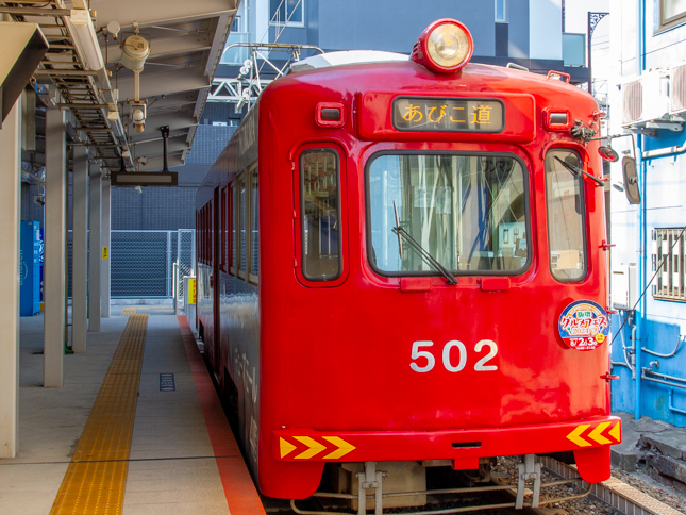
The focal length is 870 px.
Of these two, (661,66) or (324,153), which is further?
(661,66)

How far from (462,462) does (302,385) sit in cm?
99

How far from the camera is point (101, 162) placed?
14723 mm

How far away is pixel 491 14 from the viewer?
24949 millimetres

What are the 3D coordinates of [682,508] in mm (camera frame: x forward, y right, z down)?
(7252, 2835, 2091)

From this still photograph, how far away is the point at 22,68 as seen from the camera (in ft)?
16.1

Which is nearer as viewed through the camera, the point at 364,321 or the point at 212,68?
the point at 364,321

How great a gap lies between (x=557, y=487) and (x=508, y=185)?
9.33ft

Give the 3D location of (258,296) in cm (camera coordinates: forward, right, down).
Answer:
(513, -49, 23)

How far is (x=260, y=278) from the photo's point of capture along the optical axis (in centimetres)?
506

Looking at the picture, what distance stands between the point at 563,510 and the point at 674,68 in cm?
580

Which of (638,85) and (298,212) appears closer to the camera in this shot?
(298,212)

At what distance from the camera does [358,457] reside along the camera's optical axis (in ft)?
15.6

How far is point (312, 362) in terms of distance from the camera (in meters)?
4.88

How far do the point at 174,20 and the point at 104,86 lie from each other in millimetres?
910

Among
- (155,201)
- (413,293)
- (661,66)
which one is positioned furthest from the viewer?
(155,201)

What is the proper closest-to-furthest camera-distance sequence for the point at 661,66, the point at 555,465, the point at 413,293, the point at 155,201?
1. the point at 413,293
2. the point at 555,465
3. the point at 661,66
4. the point at 155,201

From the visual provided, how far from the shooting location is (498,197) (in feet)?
16.5

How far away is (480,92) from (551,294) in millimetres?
1262

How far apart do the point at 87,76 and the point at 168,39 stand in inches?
104

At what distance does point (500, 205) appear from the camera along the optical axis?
5.03 metres

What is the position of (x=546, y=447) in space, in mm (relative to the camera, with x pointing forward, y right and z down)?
(4994, 1169, 1090)

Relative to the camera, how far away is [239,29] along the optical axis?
2412 centimetres
